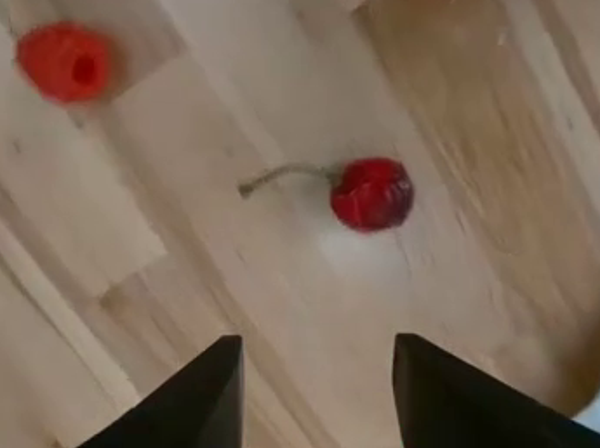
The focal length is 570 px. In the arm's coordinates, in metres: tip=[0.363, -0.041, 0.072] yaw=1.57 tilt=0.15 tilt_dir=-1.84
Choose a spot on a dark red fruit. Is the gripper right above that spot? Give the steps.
Dark red fruit: at (371, 183)
Where the gripper would land: (341, 241)
Error right in the image ~ 0.008 m
Error up in the image ~ 0.022 m
Image right, in the arm's axes = (cos(yaw), sin(yaw)) = (cos(1.57), sin(1.57)) = (0.001, 1.000)
Image up, in the arm's axes = (-sin(yaw), cos(yaw)) = (-1.000, 0.001)
Move = error right * image right + error up * image up = 0.008 * (0.001, 1.000) + 0.022 * (-1.000, 0.001) = (-0.022, 0.008) m
New position = tip + move = (0.363, -0.041) + (-0.022, 0.008) = (0.341, -0.033) m
Distance to move = sqrt((-0.022)**2 + 0.008**2) = 0.023 m
Lined up (within 0.02 m)? 0.023 >= 0.02, so no
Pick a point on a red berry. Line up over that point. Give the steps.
Red berry: at (61, 49)
Where the gripper would land: (341, 241)
Error right in the image ~ -0.077 m
Error up in the image ~ 0.058 m
Image right, in the arm's axes = (cos(yaw), sin(yaw)) = (cos(1.57), sin(1.57)) = (0.001, 1.000)
Image up, in the arm's axes = (-sin(yaw), cos(yaw)) = (-1.000, 0.001)
Move = error right * image right + error up * image up = -0.077 * (0.001, 1.000) + 0.058 * (-1.000, 0.001) = (-0.058, -0.077) m
New position = tip + move = (0.363, -0.041) + (-0.058, -0.077) = (0.305, -0.118) m
Distance to move = sqrt((-0.058)**2 + (-0.077)**2) = 0.096 m
Lined up to begin with (within 0.02 m)? 0.096 >= 0.02, so no
